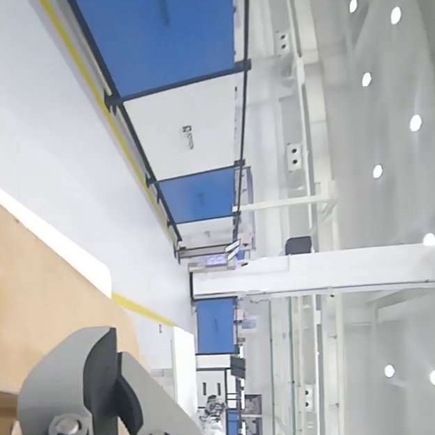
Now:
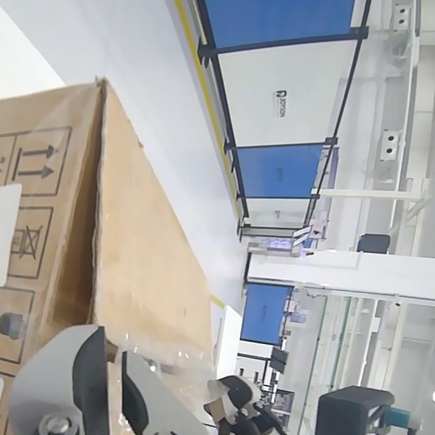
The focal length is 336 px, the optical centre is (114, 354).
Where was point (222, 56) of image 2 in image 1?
[127, 103]
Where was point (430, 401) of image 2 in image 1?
[383, 376]
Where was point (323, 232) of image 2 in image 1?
[252, 243]
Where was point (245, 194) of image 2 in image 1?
[175, 221]
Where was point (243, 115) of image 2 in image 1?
[157, 151]
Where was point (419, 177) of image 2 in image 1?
[326, 180]
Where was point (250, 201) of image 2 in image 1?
[180, 226]
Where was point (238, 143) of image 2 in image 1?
[158, 177]
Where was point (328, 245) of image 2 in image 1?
[259, 254]
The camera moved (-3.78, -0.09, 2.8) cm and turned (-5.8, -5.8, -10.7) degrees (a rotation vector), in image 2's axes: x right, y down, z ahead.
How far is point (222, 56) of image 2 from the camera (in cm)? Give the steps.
In image 1: (127, 103)
Lens distortion: too large to triangulate
Estimated depth: about 248.8 cm
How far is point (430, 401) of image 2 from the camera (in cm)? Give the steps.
In image 1: (383, 376)
Lens distortion: too large to triangulate
Estimated depth: about 534.4 cm
